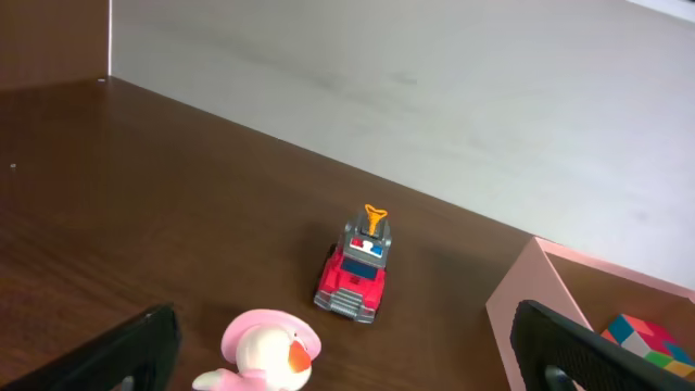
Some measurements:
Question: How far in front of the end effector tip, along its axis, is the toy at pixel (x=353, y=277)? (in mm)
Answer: 178 mm.

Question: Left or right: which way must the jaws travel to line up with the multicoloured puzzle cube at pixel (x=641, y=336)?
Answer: Right.

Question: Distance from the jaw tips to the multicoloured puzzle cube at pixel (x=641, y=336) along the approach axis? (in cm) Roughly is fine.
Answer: 19 cm.

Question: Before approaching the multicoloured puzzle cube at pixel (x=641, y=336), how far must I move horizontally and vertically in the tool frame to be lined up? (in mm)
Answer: 301 mm right; 214 mm down.

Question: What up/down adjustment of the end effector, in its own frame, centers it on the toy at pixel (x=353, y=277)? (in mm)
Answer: 130 mm down.

